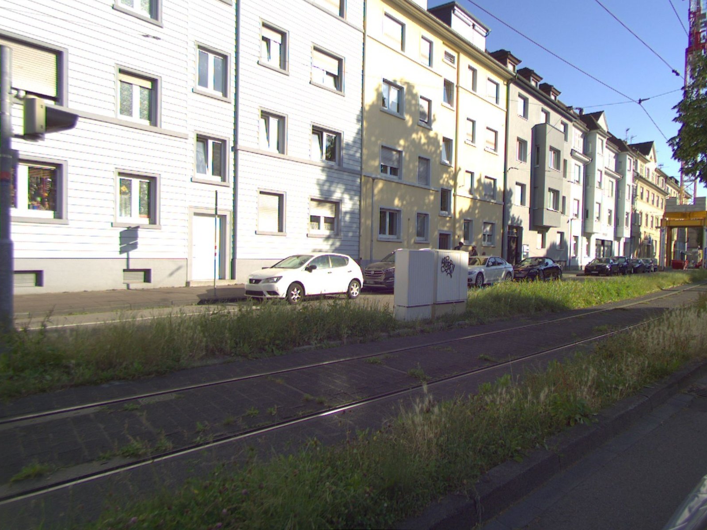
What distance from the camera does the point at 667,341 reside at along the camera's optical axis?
653cm

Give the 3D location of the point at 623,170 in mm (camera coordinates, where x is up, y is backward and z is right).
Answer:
(10649, -50353, 31623)

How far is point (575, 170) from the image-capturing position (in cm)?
3991

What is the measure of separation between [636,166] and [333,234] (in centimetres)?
5412

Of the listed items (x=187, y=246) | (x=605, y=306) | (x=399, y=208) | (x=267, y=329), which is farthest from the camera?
(x=399, y=208)

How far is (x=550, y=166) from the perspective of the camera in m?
33.3

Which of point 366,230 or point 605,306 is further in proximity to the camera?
point 366,230

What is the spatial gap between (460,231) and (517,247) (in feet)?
27.8

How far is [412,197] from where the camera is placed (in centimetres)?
2289

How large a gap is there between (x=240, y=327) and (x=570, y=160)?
39684 millimetres

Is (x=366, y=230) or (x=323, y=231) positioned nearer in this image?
(x=323, y=231)

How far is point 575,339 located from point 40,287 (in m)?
12.9

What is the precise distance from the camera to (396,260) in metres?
8.62

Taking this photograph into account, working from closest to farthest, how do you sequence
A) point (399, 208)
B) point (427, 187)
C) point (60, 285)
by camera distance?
point (60, 285)
point (399, 208)
point (427, 187)

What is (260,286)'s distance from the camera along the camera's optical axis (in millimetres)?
11919

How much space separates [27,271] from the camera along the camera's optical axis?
463 inches

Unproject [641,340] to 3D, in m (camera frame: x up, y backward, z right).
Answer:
(-1.08, -6.40, 4.28)

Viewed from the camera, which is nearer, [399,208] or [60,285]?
[60,285]

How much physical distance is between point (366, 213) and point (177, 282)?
924 cm

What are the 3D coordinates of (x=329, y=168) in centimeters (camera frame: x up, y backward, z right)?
(395, -1875, -101)

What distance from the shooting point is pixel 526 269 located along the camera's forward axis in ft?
78.8

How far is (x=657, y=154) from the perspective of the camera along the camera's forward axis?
6448cm

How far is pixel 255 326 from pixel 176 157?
374 inches
